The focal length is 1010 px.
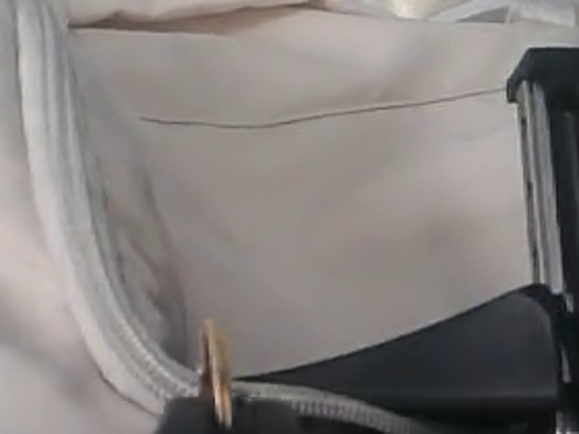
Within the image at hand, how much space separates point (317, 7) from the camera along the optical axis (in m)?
0.492

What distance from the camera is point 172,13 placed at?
46.0 centimetres

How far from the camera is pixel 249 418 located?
0.357 ft

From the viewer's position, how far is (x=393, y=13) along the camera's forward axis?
0.523 meters

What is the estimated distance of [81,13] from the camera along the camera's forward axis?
0.445m

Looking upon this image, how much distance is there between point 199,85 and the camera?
438mm

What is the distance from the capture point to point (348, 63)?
0.469 m
